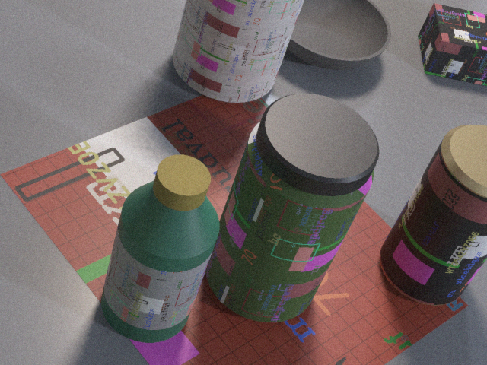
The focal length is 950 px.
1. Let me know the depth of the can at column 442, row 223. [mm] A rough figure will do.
608 mm.
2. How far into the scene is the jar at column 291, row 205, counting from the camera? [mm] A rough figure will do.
533 mm.
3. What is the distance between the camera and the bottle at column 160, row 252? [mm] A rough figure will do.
526 mm.
